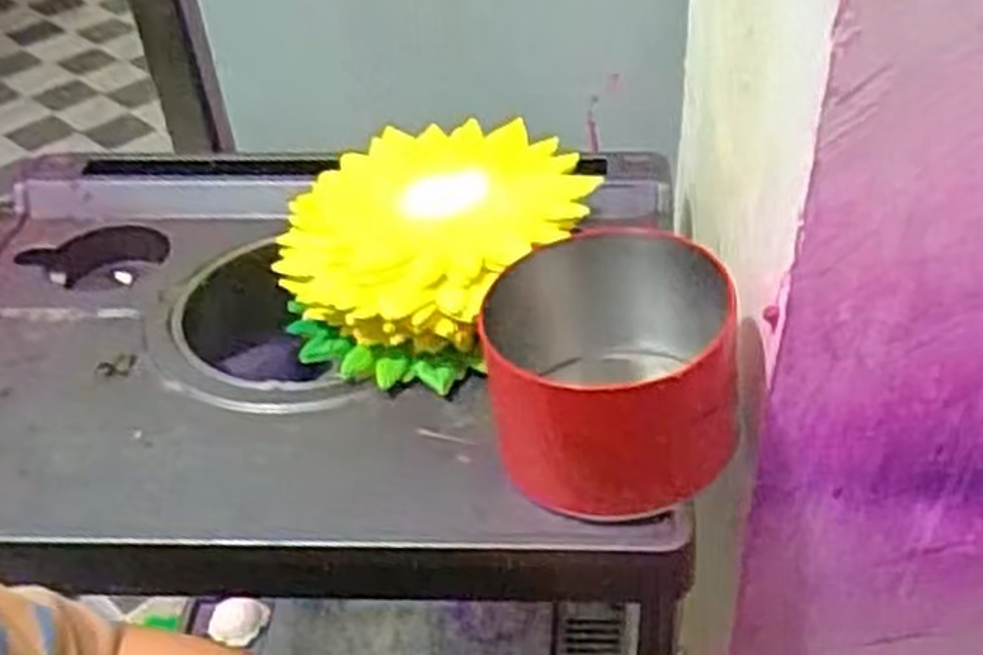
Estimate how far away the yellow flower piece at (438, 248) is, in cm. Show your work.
Edge pixels: (287, 215), (587, 212)
Physical size ≈ 19.0 cm
Size in the image = √((587 − 287)² + (215 − 212)²) = 300 px
Focal length ≈ 1050 px
Distance = focal length × physical size / size in the image = 1050 × 19.0 / 300 = 66.5 cm
